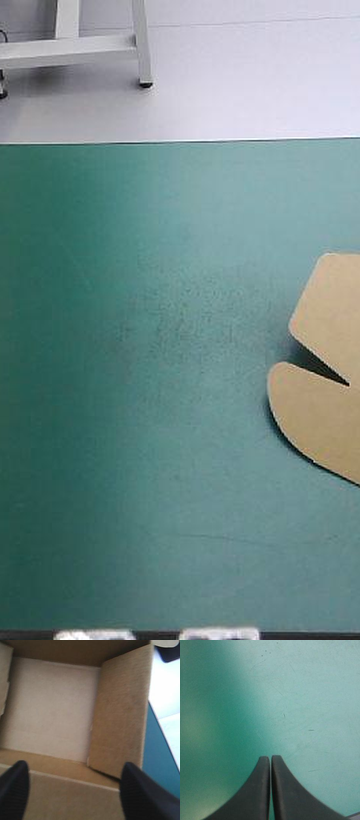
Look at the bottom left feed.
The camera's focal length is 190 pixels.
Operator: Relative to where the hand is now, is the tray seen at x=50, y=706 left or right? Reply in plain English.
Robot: The tray seen at x=50, y=706 is positioned to the gripper's left.
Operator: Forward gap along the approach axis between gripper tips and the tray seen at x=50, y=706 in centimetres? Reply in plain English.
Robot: Along the tool axis, the tray seen at x=50, y=706 sits beyond the tool tip by 23.7 centimetres.
